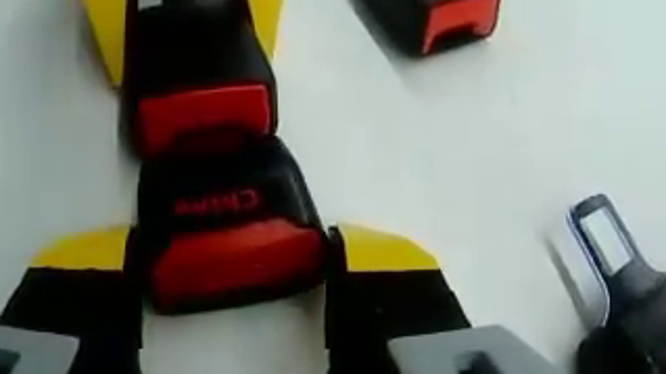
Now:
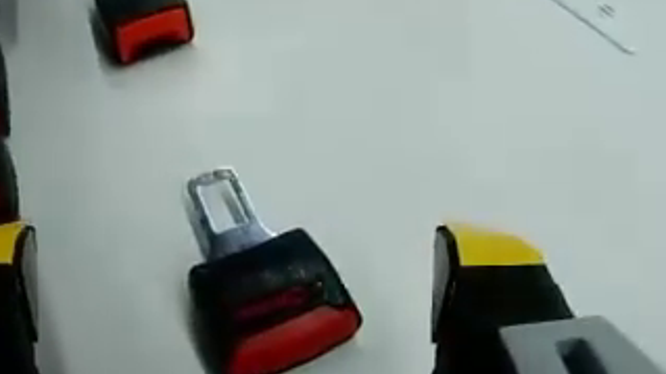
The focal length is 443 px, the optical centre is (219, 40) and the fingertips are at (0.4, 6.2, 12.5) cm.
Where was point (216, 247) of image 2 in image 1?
[616, 285]
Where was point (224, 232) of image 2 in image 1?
[623, 268]
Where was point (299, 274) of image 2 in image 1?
out of view
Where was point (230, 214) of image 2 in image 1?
[622, 246]
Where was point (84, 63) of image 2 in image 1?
[362, 49]
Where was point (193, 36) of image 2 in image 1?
[492, 31]
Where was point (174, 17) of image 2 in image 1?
[483, 5]
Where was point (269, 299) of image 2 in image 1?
out of view
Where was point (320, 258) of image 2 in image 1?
out of view
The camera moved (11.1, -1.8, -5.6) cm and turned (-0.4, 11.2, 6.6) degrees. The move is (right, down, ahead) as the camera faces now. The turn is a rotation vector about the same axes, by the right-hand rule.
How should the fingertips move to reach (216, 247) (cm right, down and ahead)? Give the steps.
Match in image 1: (616, 285)
Lens distortion: too large to triangulate
Estimated depth: about 16.1 cm
Right of the camera: about -0.1 cm
Down from the camera: about 8.2 cm
Offset = (right, down, depth) - fingertips = (-0.1, 8.2, 16.1) - (0.4, 6.2, 12.5) = (-0.5, 2.0, 3.6) cm
Between the fingers? no
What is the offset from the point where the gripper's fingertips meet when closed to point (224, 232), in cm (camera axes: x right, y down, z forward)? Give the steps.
Match in image 1: (623, 268)
Lens distortion: too large to triangulate
Estimated depth: about 16.8 cm
Right of the camera: about 0.2 cm
Down from the camera: about 7.8 cm
Offset = (right, down, depth) - fingertips = (0.2, 7.8, 16.8) - (0.4, 6.2, 12.5) = (-0.2, 1.6, 4.3) cm
Between the fingers? no
